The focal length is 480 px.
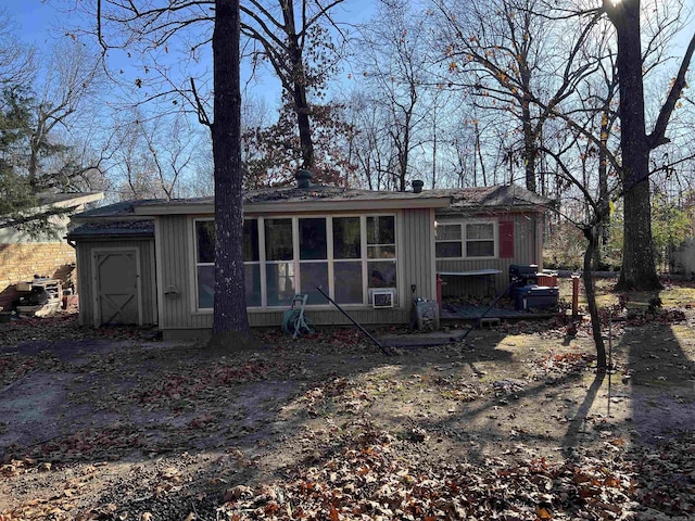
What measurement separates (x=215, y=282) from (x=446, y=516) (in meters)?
6.32

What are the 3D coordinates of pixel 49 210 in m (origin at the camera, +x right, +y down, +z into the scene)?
(-8.86, -1.50, 14.36)

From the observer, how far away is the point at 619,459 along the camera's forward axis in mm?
3947

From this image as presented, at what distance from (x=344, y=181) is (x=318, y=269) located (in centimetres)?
1330

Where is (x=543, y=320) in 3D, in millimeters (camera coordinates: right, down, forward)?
(4218, 1297, 10398)

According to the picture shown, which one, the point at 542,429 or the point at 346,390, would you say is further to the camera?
the point at 346,390

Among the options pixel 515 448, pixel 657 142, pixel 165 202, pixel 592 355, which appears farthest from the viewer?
pixel 657 142

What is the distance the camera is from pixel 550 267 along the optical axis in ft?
76.1

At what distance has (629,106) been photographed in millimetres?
12844

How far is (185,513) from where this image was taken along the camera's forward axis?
10.9 feet

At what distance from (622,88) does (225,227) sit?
37.6ft

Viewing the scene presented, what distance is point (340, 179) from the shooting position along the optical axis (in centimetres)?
2167

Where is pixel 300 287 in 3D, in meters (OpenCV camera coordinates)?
(-0.99, 0.55, 10.08)

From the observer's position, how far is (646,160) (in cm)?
1285

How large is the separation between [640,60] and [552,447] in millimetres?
12584

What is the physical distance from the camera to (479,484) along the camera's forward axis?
357cm

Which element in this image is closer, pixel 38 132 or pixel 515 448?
pixel 515 448

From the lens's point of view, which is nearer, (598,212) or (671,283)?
(598,212)

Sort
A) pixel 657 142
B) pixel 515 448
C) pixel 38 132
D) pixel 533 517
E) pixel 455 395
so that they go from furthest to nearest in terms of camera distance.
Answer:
1. pixel 38 132
2. pixel 657 142
3. pixel 455 395
4. pixel 515 448
5. pixel 533 517

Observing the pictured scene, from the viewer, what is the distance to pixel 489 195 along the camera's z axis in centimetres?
1526

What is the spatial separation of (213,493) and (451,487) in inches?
69.1

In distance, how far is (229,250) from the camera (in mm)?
8445

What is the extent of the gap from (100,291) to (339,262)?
6482 mm
